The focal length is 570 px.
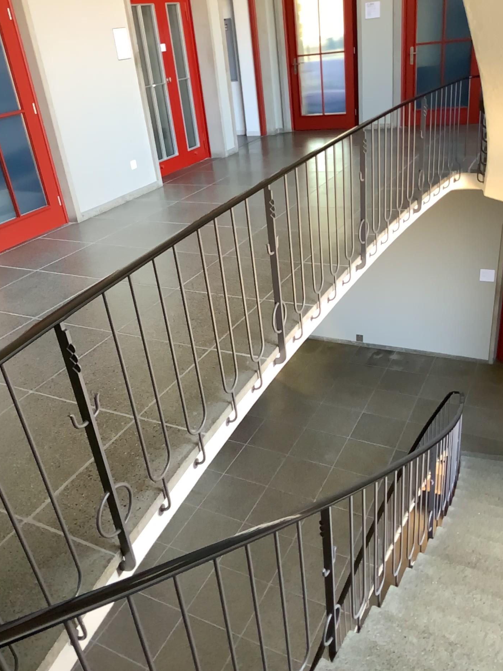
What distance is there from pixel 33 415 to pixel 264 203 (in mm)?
1495

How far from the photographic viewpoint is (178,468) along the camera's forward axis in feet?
7.88

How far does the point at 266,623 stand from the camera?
1.94m

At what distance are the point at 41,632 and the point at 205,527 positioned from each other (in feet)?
3.36

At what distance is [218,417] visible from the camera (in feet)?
8.77

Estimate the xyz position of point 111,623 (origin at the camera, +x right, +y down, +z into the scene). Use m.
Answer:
(-0.46, 0.94, 1.85)

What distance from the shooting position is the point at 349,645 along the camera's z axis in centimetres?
262

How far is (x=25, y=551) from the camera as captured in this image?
1.95 meters

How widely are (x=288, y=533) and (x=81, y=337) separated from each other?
70.6 inches

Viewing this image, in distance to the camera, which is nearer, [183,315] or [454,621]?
[183,315]

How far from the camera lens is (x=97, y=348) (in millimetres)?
3150

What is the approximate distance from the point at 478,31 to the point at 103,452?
2.58m

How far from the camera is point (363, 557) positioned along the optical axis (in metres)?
2.79

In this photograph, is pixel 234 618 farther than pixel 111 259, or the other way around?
pixel 111 259

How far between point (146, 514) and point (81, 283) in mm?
2584

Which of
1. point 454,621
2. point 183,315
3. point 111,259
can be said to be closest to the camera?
point 183,315

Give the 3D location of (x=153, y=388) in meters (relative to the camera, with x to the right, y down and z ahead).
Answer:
(-0.48, 0.26, 2.82)

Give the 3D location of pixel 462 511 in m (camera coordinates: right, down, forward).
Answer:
(1.81, 1.51, 4.88)

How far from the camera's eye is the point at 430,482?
13.2 ft

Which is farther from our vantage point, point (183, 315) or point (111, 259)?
point (111, 259)

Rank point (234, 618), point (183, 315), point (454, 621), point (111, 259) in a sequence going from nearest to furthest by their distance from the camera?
point (234, 618), point (183, 315), point (454, 621), point (111, 259)

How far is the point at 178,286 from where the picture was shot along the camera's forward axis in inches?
89.2

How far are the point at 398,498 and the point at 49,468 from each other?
6.27ft
